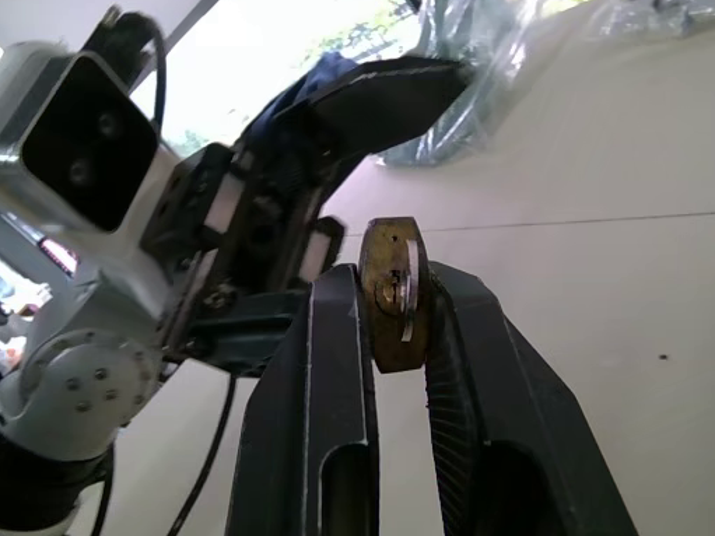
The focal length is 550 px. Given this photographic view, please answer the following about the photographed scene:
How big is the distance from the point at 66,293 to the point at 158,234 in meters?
0.09

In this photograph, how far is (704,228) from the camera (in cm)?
26.8

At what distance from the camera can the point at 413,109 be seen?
150mm

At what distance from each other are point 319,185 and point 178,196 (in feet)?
0.14

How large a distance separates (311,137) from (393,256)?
0.288 feet

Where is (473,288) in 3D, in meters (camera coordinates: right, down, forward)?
(0.018, 0.003, 0.085)

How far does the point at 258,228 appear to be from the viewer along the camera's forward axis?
0.17m

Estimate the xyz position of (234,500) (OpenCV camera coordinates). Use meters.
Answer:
(-0.013, 0.025, 0.059)

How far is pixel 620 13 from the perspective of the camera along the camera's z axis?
0.45 m

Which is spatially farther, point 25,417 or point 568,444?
point 25,417

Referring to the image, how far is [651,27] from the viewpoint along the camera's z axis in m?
0.42

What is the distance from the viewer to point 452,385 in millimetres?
72

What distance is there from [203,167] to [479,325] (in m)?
0.12

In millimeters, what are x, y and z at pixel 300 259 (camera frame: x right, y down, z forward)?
(-18, -3, 173)

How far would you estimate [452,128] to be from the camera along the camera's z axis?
1.714 ft

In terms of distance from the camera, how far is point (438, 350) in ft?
0.27

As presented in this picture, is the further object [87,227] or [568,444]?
[87,227]

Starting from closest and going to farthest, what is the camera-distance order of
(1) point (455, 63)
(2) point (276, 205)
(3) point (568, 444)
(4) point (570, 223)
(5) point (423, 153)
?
1. (3) point (568, 444)
2. (1) point (455, 63)
3. (2) point (276, 205)
4. (4) point (570, 223)
5. (5) point (423, 153)

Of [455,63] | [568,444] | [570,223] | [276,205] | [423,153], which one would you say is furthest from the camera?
[423,153]

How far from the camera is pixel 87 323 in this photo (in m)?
0.21

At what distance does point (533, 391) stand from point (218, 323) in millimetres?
101

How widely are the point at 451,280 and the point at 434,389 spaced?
0.057 feet

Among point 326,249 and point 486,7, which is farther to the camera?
point 486,7
